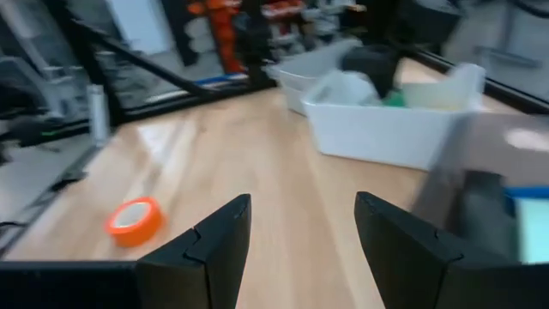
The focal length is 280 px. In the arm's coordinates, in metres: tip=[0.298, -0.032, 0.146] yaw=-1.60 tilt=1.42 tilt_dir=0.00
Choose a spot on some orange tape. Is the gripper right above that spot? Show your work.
Orange tape: at (134, 222)
Spot straight below the gripper: below the picture
Gap right in the picture ≈ -0.206 m
Gap up in the picture ≈ 0.155 m
Picture right, in the arm's axes = (cos(yaw), sin(yaw)) = (cos(-1.60), sin(-1.60)) = (-0.029, -1.000)
Picture up, in the arm's axes = (-sin(yaw), cos(yaw)) = (1.000, -0.029)
Move = gap right × picture right + gap up × picture up = -0.206 × (-0.029, -1.000) + 0.155 × (1.000, -0.029) = (0.161, 0.202) m
Goal = tip + move = (0.298, -0.032) + (0.161, 0.202) = (0.459, 0.170) m
Distance to move = √(0.161² + 0.202²) = 0.258 m
Lined up (within 0.02 m)? 0.258 ≥ 0.02, so no
